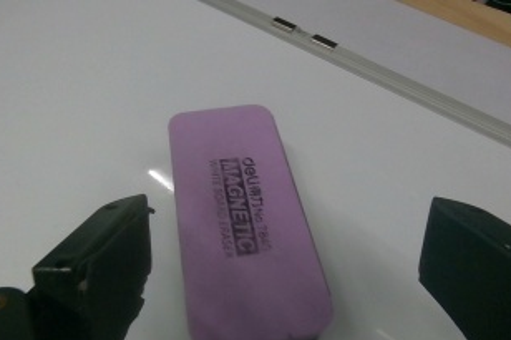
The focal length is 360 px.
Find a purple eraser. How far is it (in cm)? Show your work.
Location: (256, 289)
Endpoints: (182, 243), (304, 218)
Span in pixels = √((304 − 182)² + (243 − 218)²) = 125 px
Physical span ≈ 4.8 cm
Depth = focal length × physical span / span in pixels = 360 × 4.8 / 125 = 13.8 cm
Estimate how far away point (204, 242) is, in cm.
13.6
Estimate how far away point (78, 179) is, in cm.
18.2
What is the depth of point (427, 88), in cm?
23.1
